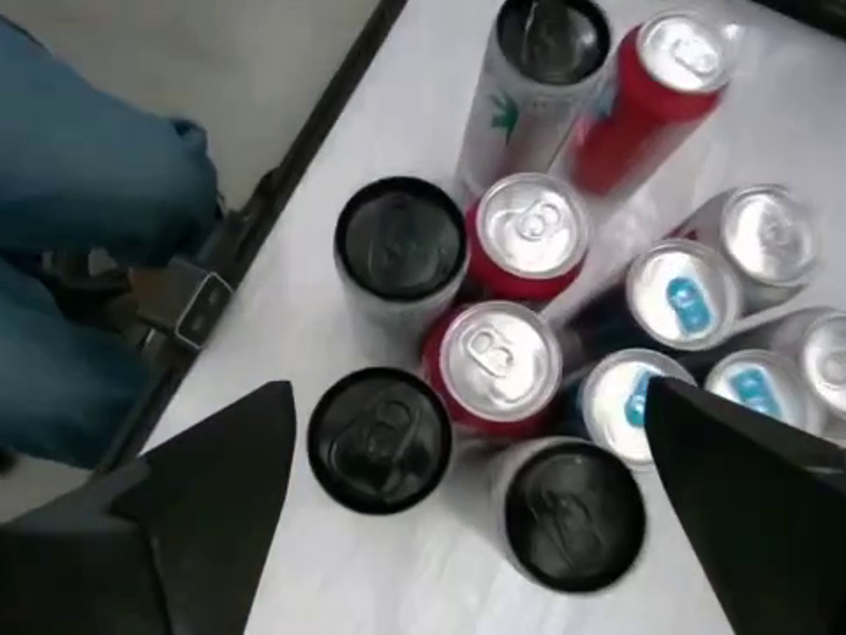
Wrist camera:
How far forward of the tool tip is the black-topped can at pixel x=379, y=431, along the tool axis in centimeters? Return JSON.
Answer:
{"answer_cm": 9}
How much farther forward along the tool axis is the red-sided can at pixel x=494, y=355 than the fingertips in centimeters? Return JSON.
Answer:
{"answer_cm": 14}
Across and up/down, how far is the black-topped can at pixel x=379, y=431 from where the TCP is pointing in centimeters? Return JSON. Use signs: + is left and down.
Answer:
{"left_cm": 3, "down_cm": 6}
